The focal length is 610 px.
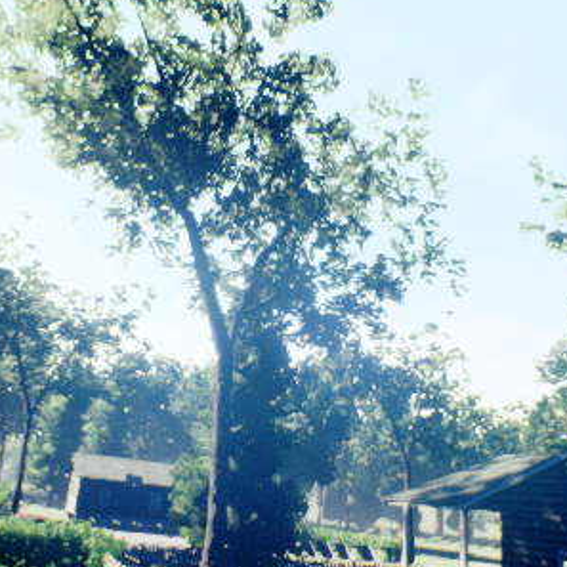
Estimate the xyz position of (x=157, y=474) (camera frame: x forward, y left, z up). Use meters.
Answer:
(61.61, 13.13, -19.77)

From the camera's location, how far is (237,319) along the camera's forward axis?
19.6 m

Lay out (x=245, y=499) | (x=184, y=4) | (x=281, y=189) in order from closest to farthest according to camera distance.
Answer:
(x=184, y=4) < (x=281, y=189) < (x=245, y=499)

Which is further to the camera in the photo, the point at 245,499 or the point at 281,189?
the point at 245,499

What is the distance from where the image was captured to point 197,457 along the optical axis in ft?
101

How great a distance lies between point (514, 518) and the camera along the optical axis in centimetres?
1735

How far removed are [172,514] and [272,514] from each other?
5454 millimetres

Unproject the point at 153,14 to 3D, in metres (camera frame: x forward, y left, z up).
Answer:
(19.70, 4.21, 8.55)

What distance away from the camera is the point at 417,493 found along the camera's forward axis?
21988mm

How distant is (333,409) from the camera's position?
7545 cm

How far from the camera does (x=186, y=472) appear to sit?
102 ft

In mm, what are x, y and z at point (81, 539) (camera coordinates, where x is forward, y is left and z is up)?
(26765, 9209, -11605)

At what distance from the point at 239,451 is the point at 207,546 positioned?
1355 centimetres

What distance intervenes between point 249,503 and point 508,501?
15340mm

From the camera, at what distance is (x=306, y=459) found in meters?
79.2

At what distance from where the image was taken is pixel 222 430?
17.9m

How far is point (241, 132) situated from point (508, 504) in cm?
1417

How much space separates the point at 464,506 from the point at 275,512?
1291 centimetres

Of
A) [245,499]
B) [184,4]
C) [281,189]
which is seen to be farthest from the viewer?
[245,499]

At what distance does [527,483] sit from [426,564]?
41.9 metres

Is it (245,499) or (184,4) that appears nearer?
(184,4)

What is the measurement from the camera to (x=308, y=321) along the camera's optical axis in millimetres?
19424
